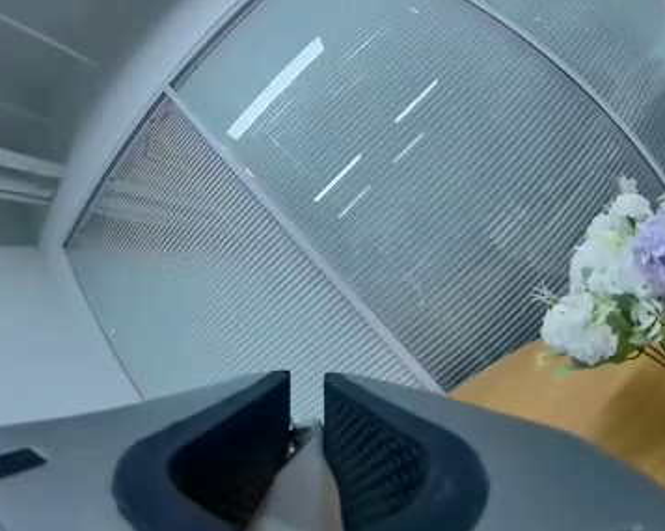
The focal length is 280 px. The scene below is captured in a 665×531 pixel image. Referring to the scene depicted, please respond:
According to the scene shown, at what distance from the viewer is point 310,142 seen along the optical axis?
0.831 meters

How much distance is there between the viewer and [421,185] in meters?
0.777

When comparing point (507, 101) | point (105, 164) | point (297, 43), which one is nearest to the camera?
point (507, 101)

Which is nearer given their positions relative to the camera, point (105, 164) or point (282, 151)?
point (282, 151)

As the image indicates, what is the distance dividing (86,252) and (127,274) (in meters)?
0.331

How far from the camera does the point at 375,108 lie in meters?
0.782

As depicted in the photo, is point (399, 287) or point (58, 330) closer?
point (399, 287)

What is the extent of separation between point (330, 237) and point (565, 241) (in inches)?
27.59

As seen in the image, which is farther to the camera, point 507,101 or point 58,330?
point 58,330

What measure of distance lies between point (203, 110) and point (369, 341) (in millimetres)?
1003

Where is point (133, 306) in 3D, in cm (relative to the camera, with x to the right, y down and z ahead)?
(-81.2, 19.1, 100.5)

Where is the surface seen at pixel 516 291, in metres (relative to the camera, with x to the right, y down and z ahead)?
(0.528, 0.086, 0.743)

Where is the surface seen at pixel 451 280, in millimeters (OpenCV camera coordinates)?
(339, 47, 782)

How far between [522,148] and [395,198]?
415 mm

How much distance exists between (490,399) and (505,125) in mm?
742

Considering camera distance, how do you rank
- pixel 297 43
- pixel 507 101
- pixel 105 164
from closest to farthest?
pixel 507 101, pixel 297 43, pixel 105 164

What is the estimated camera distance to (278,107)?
840mm

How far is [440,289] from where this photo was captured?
2.593ft

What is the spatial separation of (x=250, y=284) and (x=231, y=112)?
615mm

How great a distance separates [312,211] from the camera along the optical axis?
0.846 m

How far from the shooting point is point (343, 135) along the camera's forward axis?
2.654ft

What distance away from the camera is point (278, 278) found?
2.875 feet

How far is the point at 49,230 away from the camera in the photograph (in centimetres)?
110.7
